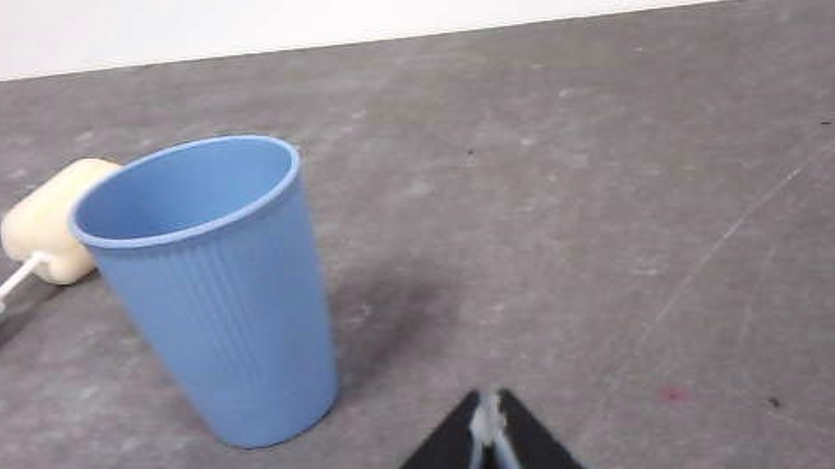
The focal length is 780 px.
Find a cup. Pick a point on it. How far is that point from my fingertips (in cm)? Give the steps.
Where the fingertips would meet: pixel (489, 409), depth ≈ 13.4 cm
Cup: pixel (221, 285), depth ≈ 26.4 cm
Ahead = object depth − fingertip depth = 26.4 − 13.4 = 13.0 cm
Right of the fingertips ≈ -9.1 cm
Down from the fingertips ≈ -1.7 cm
Straight-line distance = √(ahead² + right² + down²) = √(13.0² + (-9.1)² + (-1.7)²) = 16.0 cm
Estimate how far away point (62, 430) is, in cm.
34.5
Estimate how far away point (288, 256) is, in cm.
28.0
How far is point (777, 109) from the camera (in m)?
0.491
